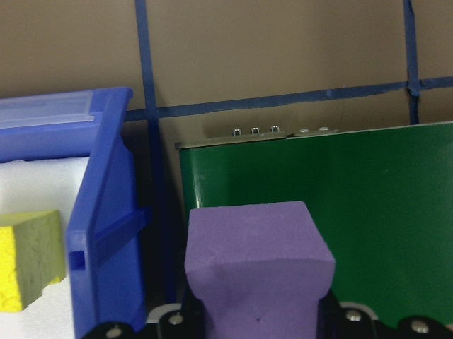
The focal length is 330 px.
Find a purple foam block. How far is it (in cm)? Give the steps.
Position in the image: (260, 261)
Endpoints: (185, 270), (333, 270)
Size in pixels = 333 - 185 = 148 px
Real size ≈ 5.3 cm
Depth = focal length * real size / size in pixels = 330 * 5.3 / 148 = 11.8 cm
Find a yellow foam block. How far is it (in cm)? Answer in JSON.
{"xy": [32, 254], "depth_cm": 23.7}
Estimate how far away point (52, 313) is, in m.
0.281
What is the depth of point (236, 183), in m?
0.236
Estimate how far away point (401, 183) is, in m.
0.234
